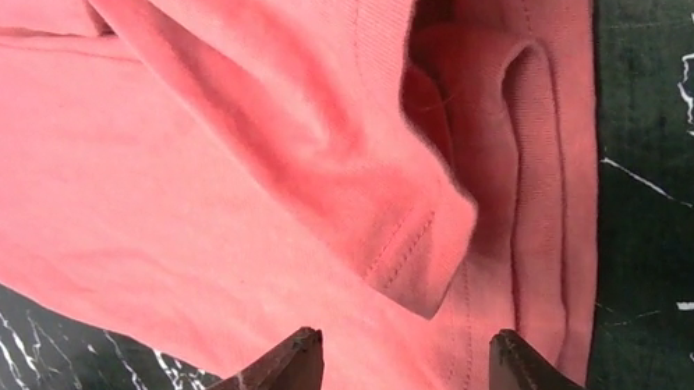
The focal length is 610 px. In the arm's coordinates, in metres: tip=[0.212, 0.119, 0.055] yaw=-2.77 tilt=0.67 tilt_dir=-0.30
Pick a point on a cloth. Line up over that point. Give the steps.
Cloth: at (237, 134)
Spot straight below the gripper: (469, 282)
Error right in the image ≈ -0.067 m
Error up in the image ≈ 0.038 m
Image right, in the arm's axes = (cos(yaw), sin(yaw)) = (cos(-2.77), sin(-2.77)) = (-0.932, -0.363)
Image up, in the arm's axes = (-sin(yaw), cos(yaw)) = (0.363, -0.932)
Move = error right × image right + error up × image up = -0.067 × (-0.932, -0.363) + 0.038 × (0.363, -0.932) = (0.076, -0.011) m
Goal = tip + move = (0.212, 0.119) + (0.076, -0.011) = (0.288, 0.108) m
Distance to move = √(0.076² + (-0.011)²) = 0.077 m
Lined up before moving (within 0.02 m)? 0.077 ≥ 0.02, so no
